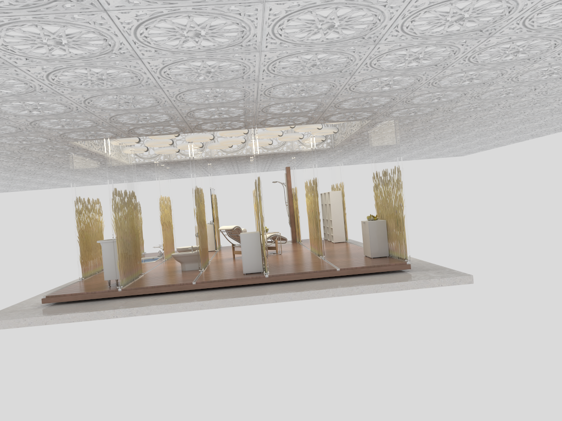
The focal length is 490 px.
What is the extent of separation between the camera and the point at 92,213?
1091 cm

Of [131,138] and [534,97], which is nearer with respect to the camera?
[534,97]

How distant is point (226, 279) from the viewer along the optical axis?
27.4 feet

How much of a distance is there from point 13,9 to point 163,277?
6.40 metres

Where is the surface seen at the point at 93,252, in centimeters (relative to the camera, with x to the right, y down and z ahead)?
(-414, 93, 1076)

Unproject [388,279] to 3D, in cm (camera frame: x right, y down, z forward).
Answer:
(175, 112, 794)

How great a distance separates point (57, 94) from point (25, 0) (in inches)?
106

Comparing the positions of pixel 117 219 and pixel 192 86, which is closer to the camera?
pixel 192 86

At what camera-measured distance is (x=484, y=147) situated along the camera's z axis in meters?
19.0

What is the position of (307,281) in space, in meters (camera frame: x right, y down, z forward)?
(0.46, 1.23, 8.41)

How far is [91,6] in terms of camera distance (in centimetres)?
368

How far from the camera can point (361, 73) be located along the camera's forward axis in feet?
20.7

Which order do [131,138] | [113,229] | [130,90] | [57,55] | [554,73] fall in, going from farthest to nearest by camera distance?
[131,138], [113,229], [554,73], [130,90], [57,55]

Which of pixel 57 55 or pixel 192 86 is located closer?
pixel 57 55

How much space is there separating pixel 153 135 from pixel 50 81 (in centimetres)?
415

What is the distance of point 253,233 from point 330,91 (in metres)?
2.96

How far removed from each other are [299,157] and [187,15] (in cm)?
1282

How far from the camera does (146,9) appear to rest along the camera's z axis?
380cm

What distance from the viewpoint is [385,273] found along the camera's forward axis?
854 centimetres

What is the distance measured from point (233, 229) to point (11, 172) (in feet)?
24.3

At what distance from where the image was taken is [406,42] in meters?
5.18

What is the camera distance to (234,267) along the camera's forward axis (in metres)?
9.93

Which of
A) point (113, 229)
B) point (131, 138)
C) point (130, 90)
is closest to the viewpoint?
point (130, 90)
